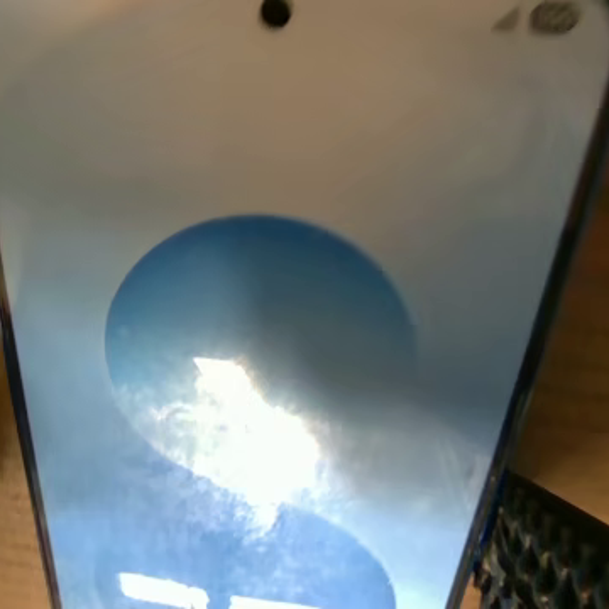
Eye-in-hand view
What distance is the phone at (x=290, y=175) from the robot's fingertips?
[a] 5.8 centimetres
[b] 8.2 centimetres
a
